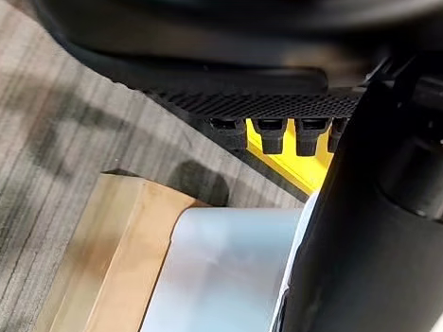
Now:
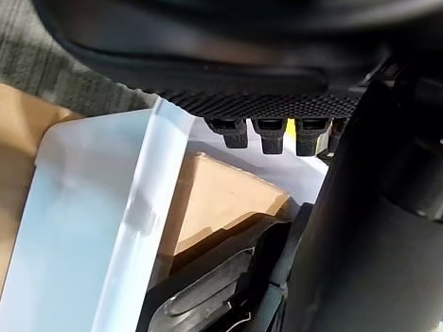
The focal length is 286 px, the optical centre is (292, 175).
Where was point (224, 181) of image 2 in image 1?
hidden
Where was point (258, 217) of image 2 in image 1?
hidden
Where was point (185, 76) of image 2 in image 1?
on the gripper
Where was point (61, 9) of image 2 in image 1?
on the gripper
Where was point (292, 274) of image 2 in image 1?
on the gripper
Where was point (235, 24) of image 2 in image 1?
on the gripper
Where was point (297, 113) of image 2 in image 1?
on the gripper
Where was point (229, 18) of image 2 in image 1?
on the gripper
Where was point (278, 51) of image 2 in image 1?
on the gripper
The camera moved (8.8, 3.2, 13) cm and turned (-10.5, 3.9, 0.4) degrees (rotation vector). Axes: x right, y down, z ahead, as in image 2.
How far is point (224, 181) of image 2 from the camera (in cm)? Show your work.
In image 1: hidden, so can't triangulate
Depth ≈ 41.3 cm
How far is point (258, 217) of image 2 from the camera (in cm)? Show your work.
In image 1: hidden, so can't triangulate
Depth ≈ 49.6 cm
